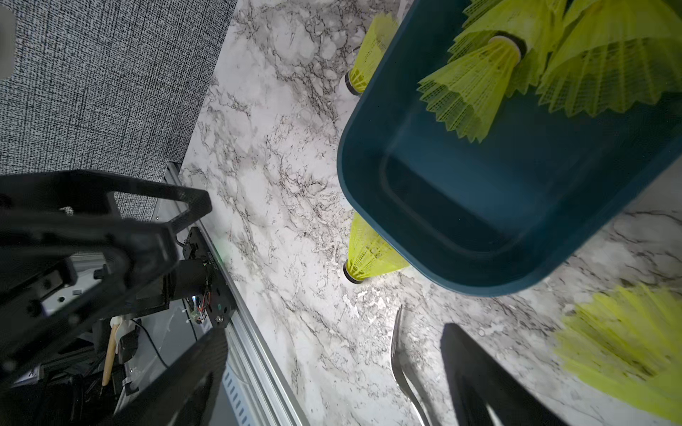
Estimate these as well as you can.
In this image, how far are the gripper's fingertips from the neon yellow shuttlecock at [375, 259]? Answer in cm. Roughly is fine.
Answer: 13cm
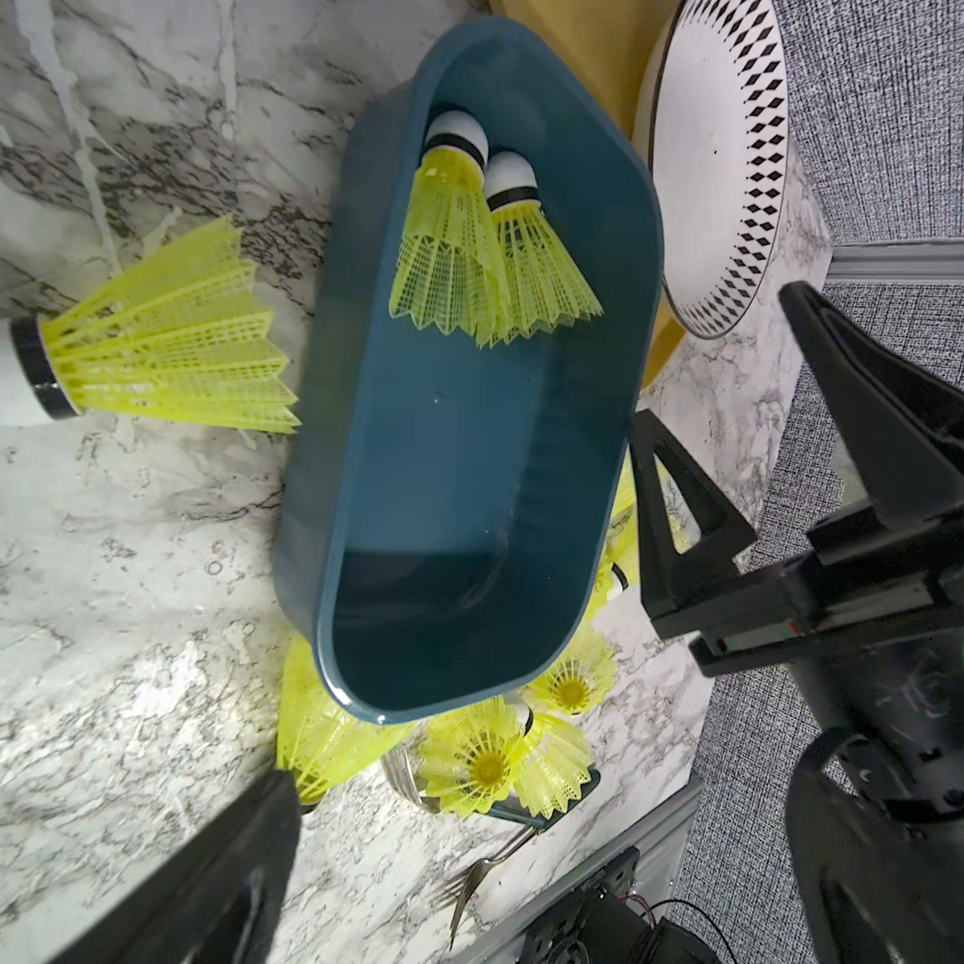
In this image, how far are the gripper's fingertips from the teal storage box at [455, 463]? Answer in cm. Roughly is fine.
Answer: 21cm
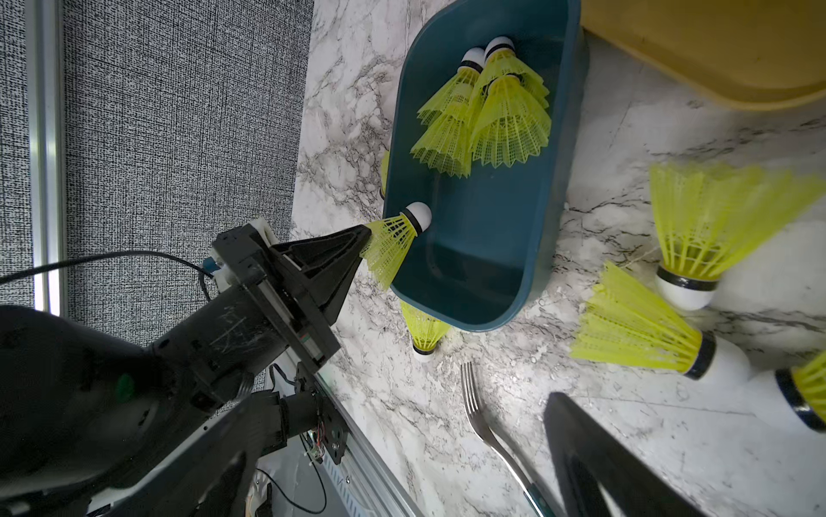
In this image, how far are the gripper's fingertips from the neon yellow shuttlecock at [394, 232]? Answer in cm. Roughly is fine.
Answer: 17cm
